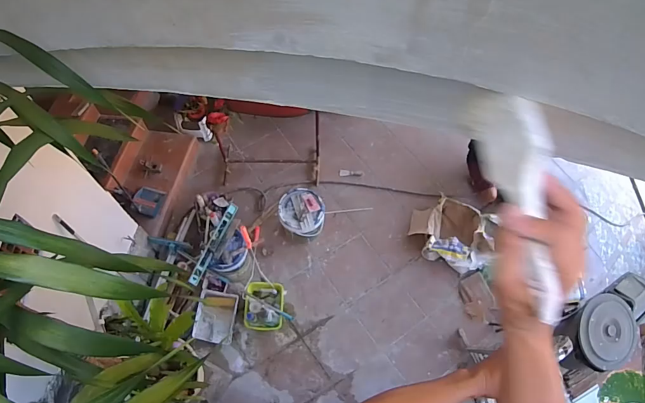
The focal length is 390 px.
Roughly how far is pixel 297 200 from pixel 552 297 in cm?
222.3

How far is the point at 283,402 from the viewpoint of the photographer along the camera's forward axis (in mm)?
2189

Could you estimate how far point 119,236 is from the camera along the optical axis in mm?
2177

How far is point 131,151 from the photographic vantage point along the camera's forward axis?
2722 millimetres

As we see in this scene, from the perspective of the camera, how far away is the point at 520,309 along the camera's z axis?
273mm

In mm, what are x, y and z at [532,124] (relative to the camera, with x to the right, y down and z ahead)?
(157, -58, 259)

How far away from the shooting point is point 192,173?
287.7cm

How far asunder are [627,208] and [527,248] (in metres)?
3.679

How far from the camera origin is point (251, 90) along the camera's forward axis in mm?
364

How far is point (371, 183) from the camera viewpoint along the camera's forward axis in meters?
2.927

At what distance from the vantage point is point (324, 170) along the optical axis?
2.907m

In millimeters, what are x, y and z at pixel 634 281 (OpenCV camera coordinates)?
(1723, 450, 1619)

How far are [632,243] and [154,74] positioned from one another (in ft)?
12.016

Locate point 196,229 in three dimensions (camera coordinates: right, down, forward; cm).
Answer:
(-86.7, 19.1, 258.1)

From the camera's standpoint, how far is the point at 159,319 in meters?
1.661
